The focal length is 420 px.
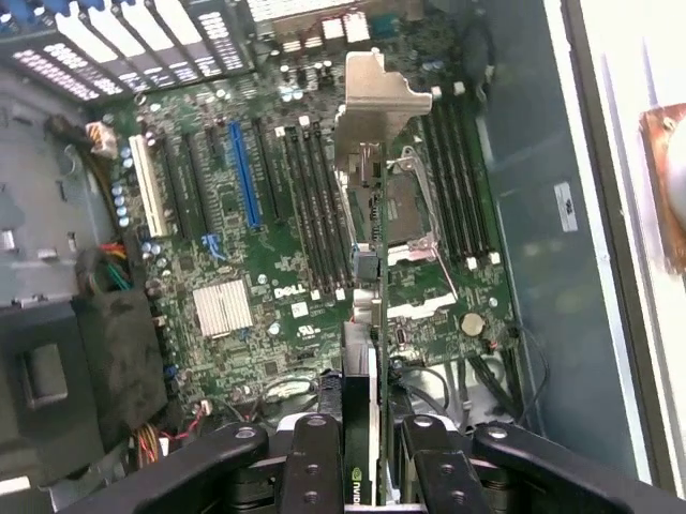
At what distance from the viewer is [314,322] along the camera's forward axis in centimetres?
37.0

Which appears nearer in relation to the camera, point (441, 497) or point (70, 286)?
point (441, 497)

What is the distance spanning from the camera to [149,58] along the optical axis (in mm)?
311

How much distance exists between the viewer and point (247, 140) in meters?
0.36

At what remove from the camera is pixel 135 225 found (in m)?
0.36

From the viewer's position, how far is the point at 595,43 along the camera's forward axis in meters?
0.22

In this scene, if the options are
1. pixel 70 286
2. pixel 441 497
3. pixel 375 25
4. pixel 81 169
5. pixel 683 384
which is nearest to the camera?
pixel 441 497

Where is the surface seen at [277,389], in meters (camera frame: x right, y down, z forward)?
(-0.057, 0.112, 0.371)

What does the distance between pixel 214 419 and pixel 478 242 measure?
10.97 inches

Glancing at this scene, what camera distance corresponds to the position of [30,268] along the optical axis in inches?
10.15

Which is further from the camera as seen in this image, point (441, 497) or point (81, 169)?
point (81, 169)

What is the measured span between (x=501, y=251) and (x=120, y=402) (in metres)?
0.32

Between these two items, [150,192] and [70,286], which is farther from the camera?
[150,192]

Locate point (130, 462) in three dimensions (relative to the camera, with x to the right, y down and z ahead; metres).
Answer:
(-0.155, 0.147, 0.305)

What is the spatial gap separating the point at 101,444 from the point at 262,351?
0.472ft

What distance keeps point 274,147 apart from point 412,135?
0.12 meters

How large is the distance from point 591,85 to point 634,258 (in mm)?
96

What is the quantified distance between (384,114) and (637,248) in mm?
395

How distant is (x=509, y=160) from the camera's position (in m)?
0.33

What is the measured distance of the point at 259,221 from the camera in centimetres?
36.2

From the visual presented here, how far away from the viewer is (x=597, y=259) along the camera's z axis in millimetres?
226

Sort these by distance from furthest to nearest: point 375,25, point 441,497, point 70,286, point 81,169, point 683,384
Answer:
1. point 683,384
2. point 375,25
3. point 81,169
4. point 70,286
5. point 441,497

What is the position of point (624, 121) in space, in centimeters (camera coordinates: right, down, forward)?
(26.9, -13.4, 39.7)
